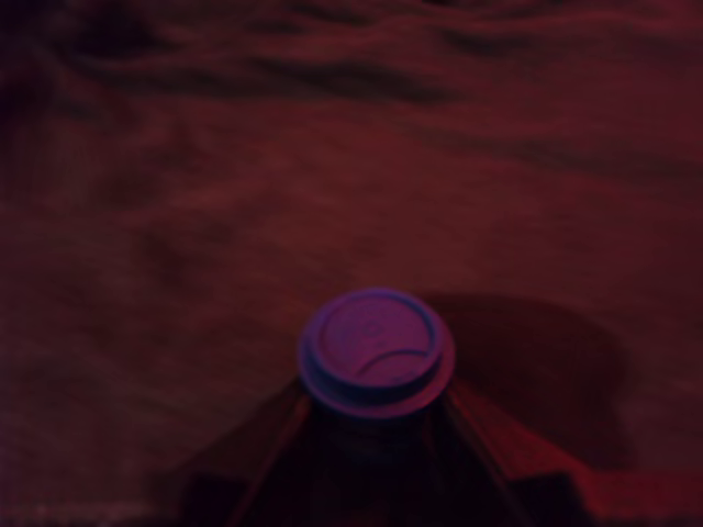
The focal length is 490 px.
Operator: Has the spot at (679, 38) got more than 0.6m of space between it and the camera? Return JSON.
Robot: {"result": false}
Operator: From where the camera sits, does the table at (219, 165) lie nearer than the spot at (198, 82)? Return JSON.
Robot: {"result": true}
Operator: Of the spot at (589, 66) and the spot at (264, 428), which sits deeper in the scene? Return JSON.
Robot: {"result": "spot at (589, 66)"}
